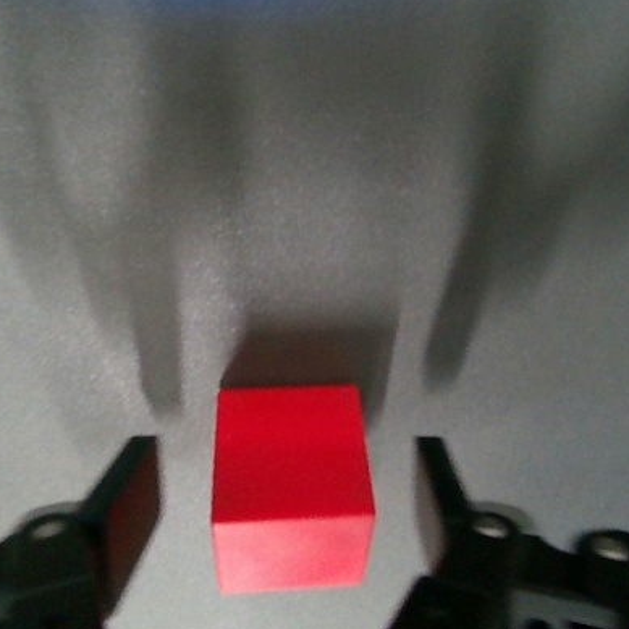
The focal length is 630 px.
A gripper closing on the red cube needs an opening of about 33 mm.
Measured from the camera, the red cube is 132 mm away.
